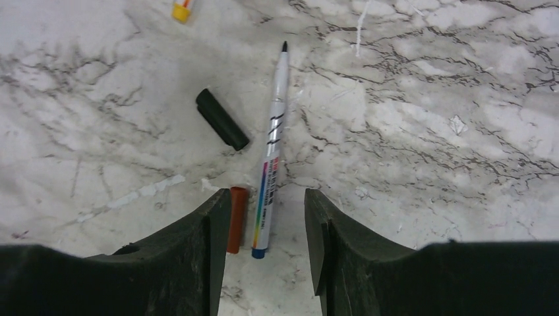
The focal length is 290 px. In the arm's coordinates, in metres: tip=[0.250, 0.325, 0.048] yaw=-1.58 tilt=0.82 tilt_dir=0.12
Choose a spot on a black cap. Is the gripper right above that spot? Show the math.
Black cap: at (224, 125)
Spot straight below the gripper: (276, 186)
Offset right in the picture ≈ -0.031 m
Offset up in the picture ≈ 0.038 m
Picture right, in the arm's axes = (cos(yaw), sin(yaw)) = (cos(-1.58), sin(-1.58)) = (-0.009, -1.000)
Picture up, in the arm's axes = (-sin(yaw), cos(yaw)) = (1.000, -0.009)
Move = offset right × picture right + offset up × picture up = -0.031 × (-0.009, -1.000) + 0.038 × (1.000, -0.009) = (0.038, 0.031) m
New position = tip + move = (0.250, 0.325) + (0.038, 0.031) = (0.288, 0.356) m
Distance to move = √(0.038² + 0.031²) = 0.049 m
Lined up (within 0.02 m)? 0.049 ≥ 0.02, so no
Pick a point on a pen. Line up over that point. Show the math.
Pen: at (264, 203)
Spot straight below the gripper: (276, 186)
Offset right in the picture ≈ -0.007 m
Offset up in the picture ≈ -0.011 m
Picture right, in the arm's axes = (cos(yaw), sin(yaw)) = (cos(-1.58), sin(-1.58)) = (-0.009, -1.000)
Picture up, in the arm's axes = (-sin(yaw), cos(yaw)) = (1.000, -0.009)
Move = offset right × picture right + offset up × picture up = -0.007 × (-0.009, -1.000) + (-0.011) × (1.000, -0.009) = (-0.011, 0.007) m
New position = tip + move = (0.250, 0.325) + (-0.011, 0.007) = (0.239, 0.332) m
Distance to move = √((-0.011)² + 0.007²) = 0.013 m
Lined up before the move (within 0.02 m)? 0.013 < 0.02, so yes
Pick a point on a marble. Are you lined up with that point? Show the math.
Marble: at (422, 131)
Spot straight below the gripper: (276, 186)
Offset right in the picture ≈ 0.087 m
Offset up in the picture ≈ 0.033 m
Picture right, in the arm's axes = (cos(yaw), sin(yaw)) = (cos(-1.58), sin(-1.58)) = (-0.009, -1.000)
Picture up, in the arm's axes = (-sin(yaw), cos(yaw)) = (1.000, -0.009)
Move = offset right × picture right + offset up × picture up = 0.087 × (-0.009, -1.000) + 0.033 × (1.000, -0.009) = (0.032, -0.087) m
New position = tip + move = (0.250, 0.325) + (0.032, -0.087) = (0.282, 0.238) m
Distance to move = √(0.032² + (-0.087)²) = 0.093 m
Lined up (within 0.02 m)? 0.093 ≥ 0.02, so no
